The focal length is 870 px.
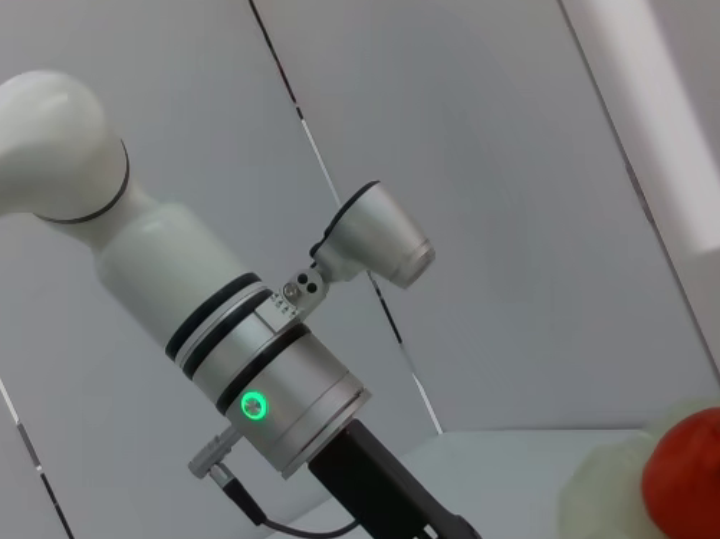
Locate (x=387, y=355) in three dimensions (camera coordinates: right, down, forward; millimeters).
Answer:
(32, 101, 1019)

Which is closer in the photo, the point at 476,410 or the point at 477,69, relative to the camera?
the point at 477,69

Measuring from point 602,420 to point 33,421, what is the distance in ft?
1.789

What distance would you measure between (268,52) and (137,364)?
39.1 cm

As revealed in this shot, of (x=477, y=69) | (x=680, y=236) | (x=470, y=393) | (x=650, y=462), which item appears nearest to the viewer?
(x=650, y=462)

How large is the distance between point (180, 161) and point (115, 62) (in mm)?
124

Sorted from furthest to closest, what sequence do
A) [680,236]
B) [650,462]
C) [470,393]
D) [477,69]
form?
1. [470,393]
2. [477,69]
3. [680,236]
4. [650,462]

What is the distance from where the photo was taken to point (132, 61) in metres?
0.954

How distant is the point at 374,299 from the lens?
3.357ft

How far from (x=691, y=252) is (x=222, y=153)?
536mm

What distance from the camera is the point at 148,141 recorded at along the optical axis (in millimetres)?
950

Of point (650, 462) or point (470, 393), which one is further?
point (470, 393)

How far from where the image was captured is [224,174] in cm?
98.2

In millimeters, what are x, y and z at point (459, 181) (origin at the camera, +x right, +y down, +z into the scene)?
(96, -85, 845)

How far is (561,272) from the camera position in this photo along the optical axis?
0.772 m

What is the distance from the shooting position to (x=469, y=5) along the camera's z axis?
0.756 metres

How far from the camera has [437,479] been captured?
848 mm

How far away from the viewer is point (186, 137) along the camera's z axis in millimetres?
969

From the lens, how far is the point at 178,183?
3.143 ft

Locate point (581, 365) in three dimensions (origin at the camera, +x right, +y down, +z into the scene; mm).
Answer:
(200, 87, 789)

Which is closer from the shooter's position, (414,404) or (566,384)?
(566,384)

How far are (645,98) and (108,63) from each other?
0.574 metres

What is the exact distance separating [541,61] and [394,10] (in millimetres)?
189
